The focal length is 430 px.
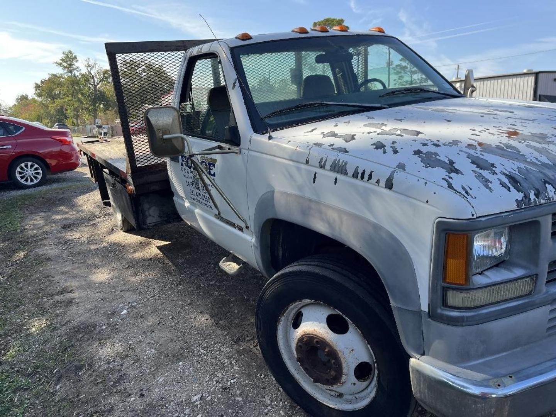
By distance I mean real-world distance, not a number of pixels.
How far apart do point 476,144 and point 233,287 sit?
277cm

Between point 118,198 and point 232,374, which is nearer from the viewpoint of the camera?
point 232,374

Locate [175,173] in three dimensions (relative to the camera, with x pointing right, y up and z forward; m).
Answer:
(-0.93, 0.32, 3.89)

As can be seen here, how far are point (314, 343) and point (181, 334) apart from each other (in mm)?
1550

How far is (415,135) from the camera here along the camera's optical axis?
2.05 m

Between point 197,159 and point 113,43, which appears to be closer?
point 197,159

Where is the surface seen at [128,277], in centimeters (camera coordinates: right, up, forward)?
(-159, -73, 456)

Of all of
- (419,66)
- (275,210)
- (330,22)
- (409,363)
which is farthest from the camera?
(330,22)

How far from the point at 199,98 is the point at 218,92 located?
45 cm

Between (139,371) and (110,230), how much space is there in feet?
11.9

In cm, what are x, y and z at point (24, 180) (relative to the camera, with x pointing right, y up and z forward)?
(-580, 63, 979)

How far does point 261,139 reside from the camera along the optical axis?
253cm

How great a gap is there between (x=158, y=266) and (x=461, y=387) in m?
3.78

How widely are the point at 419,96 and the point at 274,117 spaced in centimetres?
110

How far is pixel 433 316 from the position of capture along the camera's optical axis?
1646 millimetres

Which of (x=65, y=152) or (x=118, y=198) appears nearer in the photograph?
(x=118, y=198)

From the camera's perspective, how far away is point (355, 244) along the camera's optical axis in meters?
1.89

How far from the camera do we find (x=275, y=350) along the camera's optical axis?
7.97 feet

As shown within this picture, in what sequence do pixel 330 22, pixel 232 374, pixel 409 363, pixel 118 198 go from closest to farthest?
1. pixel 409 363
2. pixel 232 374
3. pixel 118 198
4. pixel 330 22

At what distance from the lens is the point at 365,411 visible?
6.77 feet

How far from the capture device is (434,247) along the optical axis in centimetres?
159

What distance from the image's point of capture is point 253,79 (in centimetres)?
291

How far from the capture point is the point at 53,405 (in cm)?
269
